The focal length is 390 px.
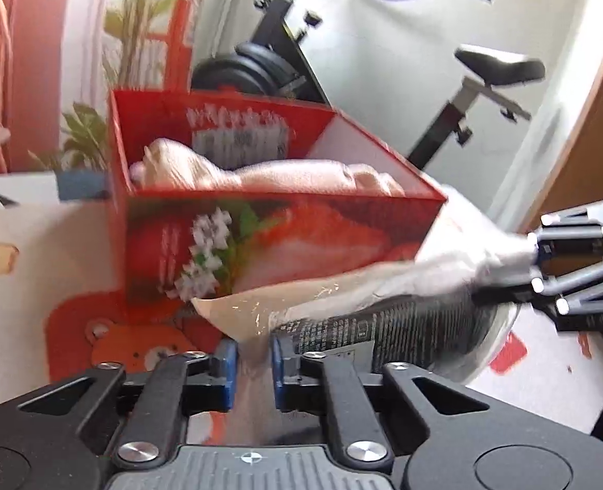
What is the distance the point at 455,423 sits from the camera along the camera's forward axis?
2.66 inches

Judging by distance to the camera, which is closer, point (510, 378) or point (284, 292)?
point (284, 292)

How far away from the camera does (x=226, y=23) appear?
135.0 centimetres

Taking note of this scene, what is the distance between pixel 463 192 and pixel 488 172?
11.8cm

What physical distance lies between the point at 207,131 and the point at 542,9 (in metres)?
1.179

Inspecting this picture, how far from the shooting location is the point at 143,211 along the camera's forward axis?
0.234 meters

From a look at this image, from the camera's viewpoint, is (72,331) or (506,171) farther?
(506,171)

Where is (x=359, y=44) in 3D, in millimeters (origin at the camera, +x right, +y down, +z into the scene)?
(224, -704, 1232)

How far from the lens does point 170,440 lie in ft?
0.198

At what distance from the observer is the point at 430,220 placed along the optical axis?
387 mm

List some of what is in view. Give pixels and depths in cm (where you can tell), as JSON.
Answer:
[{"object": "clear plastic package", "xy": [383, 311]}, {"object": "exercise bike", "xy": [455, 103], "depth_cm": 92.6}, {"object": "folded beige knit cloth", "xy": [290, 170], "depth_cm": 32.7}, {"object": "red strawberry box", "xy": [260, 237], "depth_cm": 29.3}]

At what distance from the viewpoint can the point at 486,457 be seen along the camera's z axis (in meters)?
0.056

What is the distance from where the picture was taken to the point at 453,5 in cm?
102.7

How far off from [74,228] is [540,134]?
1113 mm

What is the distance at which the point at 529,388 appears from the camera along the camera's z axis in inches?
14.80

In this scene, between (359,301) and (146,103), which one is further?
(146,103)

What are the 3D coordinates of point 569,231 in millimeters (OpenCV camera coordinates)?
(209, -10, 247)

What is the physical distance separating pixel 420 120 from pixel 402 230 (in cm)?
99.2
